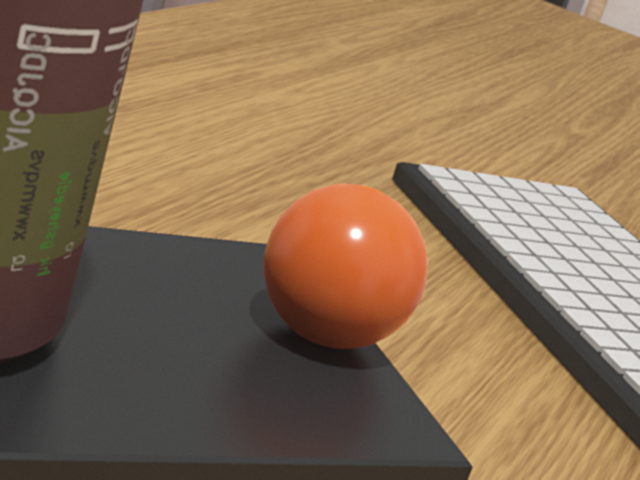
<question>Camera distance of the ball at 345,266 (centimeters)? Answer in a sentence.</question>
<answer>The distance between the camera and the ball at 345,266 comes out to 32.6 centimetres.</answer>
<question>How far does the camera sit from the surface at 31,437 (centimeters)? Answer in a sentence.</question>
<answer>The surface at 31,437 lies at roughly 27.4 centimetres from the camera.</answer>
<question>What's the depth of the surface at 187,263 in this frame (centimeters)? Answer in a sentence.</question>
<answer>The range from the camera to the surface at 187,263 is 37.3 centimetres.</answer>
<question>Assess if the surface at 461,123 is at a larger distance from the camera than the surface at 23,306. Write 1 for yes and 0 for no.</question>
<answer>1</answer>
<question>The surface at 344,285 is how far from the camera (centimeters)? Answer in a sentence.</question>
<answer>From the lens, the surface at 344,285 is about 32.6 centimetres away.</answer>
<question>The surface at 277,407 and the surface at 143,258: which one is nearer to the camera? Answer in a sentence.</question>
<answer>Looking at the surface at 277,407 and the surface at 143,258, what sits nearer the lens is the surface at 277,407.</answer>
<question>Straight-line distance, the ball at 345,266 to the surface at 344,285 (centimeters)? Answer in a sentence.</question>
<answer>The distance separating the ball at 345,266 and the surface at 344,285 is roughly 0.5 centimetres.</answer>
<question>I'd like to know the distance between the surface at 143,258 and the surface at 277,407. (in centimeters) Answer in a sentence.</question>
<answer>Between the surface at 143,258 and the surface at 277,407, the distance is 7.4 centimetres.</answer>
